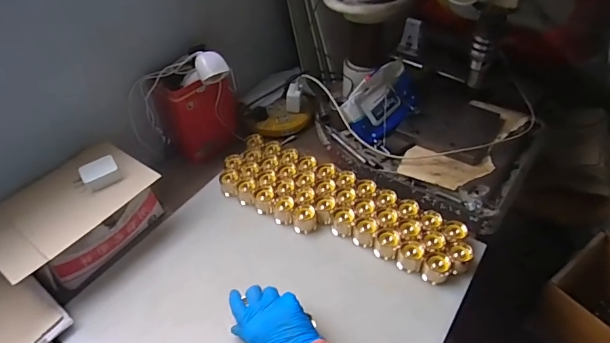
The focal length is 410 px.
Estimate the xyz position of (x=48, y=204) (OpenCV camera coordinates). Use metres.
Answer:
(-0.413, 0.053, 0.655)

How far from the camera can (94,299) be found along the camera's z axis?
2.078ft

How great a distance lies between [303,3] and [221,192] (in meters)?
0.485

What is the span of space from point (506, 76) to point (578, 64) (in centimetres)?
26.9

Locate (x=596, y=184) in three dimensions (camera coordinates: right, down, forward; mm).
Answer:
(701, 32, 986)

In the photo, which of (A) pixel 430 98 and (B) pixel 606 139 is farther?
(B) pixel 606 139

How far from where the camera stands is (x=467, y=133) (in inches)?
32.23

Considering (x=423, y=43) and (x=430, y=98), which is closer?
(x=430, y=98)

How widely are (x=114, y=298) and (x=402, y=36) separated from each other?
0.971 metres

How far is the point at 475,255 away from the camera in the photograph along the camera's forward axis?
26.10 inches

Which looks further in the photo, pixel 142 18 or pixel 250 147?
pixel 250 147

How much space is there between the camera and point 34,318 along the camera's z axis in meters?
0.636

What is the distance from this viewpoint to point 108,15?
0.710 metres

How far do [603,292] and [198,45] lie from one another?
1.118m

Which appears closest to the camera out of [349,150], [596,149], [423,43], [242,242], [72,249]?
[72,249]

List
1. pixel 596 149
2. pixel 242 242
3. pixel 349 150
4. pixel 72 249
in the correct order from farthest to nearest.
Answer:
1. pixel 596 149
2. pixel 349 150
3. pixel 242 242
4. pixel 72 249

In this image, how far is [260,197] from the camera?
747 millimetres

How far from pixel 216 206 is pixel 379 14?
0.462 meters

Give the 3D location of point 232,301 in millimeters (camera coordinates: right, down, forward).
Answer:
(-102, 184, 574)

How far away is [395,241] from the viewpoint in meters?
0.660

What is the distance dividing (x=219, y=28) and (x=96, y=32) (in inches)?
9.68

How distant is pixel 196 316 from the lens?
60.6 cm

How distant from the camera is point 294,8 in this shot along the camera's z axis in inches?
37.95
